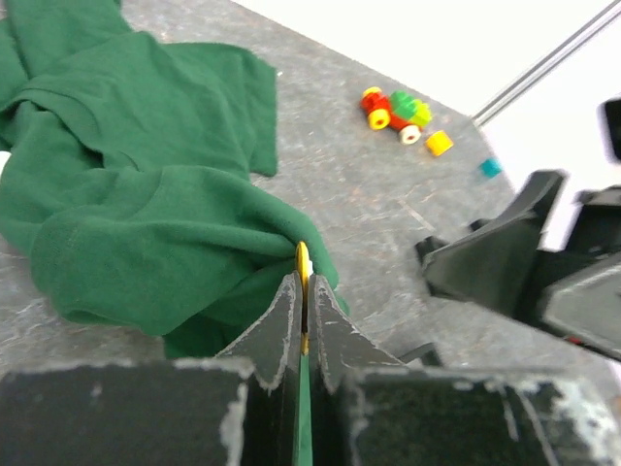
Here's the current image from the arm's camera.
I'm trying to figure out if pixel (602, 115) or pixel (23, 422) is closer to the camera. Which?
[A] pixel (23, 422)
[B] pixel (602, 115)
A
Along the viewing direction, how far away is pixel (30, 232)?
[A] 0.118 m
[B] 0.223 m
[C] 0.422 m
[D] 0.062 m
B
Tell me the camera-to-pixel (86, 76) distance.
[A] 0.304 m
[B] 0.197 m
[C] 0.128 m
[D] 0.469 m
A
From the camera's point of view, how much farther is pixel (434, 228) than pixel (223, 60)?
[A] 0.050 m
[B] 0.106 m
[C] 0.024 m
B
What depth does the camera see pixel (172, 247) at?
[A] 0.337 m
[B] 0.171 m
B
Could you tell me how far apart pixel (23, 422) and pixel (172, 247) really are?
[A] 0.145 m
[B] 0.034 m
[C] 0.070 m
A
